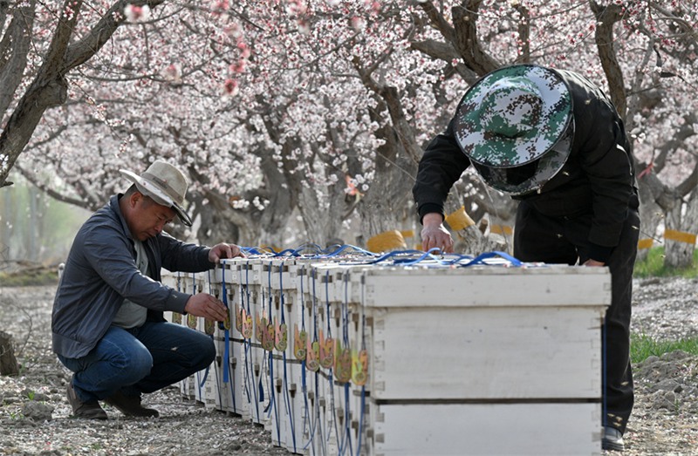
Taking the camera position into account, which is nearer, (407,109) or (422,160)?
(422,160)

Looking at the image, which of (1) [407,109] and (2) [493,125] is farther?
(1) [407,109]

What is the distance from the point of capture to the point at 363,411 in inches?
340

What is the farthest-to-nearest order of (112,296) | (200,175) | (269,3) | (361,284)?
(200,175), (269,3), (112,296), (361,284)

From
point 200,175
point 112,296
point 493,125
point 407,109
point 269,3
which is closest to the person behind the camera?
point 493,125

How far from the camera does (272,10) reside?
87.1 feet

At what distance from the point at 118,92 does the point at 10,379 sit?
79.4ft

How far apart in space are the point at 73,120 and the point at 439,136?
36.4 metres

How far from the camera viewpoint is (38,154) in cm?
5481

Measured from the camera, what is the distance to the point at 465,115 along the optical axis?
11.0 m

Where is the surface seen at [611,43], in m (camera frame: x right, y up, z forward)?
(2.26, 1.59, 18.80)

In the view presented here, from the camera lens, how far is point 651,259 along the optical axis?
5056cm

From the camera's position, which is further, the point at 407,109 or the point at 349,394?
the point at 407,109

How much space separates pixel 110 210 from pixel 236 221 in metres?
34.9

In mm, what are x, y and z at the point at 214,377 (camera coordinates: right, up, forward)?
(-900, -1002, 14570)

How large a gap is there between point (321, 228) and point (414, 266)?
34.1 metres

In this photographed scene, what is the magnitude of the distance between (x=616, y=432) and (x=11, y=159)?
6525mm

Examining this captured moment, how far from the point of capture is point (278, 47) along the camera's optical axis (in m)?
31.1

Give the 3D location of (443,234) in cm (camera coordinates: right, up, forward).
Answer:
(49, -4, 1134)

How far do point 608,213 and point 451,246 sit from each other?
38.5 inches

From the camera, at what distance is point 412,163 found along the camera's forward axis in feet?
116

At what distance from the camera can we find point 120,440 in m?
12.4

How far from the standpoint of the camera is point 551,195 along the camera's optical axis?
1134 cm
